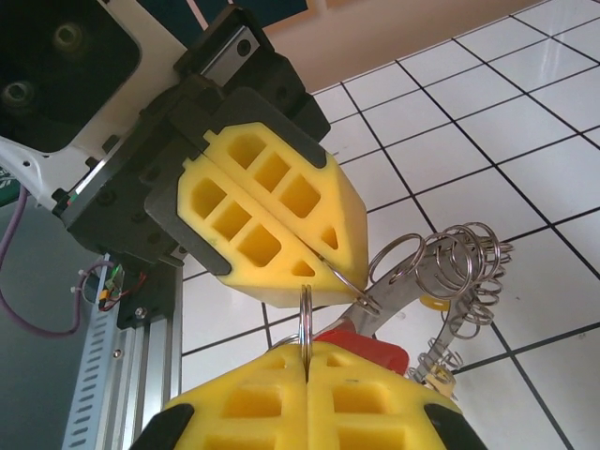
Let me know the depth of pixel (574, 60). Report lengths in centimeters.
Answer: 49.9
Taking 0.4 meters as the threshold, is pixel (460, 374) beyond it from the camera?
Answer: no
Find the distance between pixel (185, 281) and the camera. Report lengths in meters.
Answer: 0.458
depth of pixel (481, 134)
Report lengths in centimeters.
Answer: 46.4
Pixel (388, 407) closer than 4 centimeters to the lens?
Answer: no
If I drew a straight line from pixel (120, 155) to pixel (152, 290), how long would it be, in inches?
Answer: 14.2
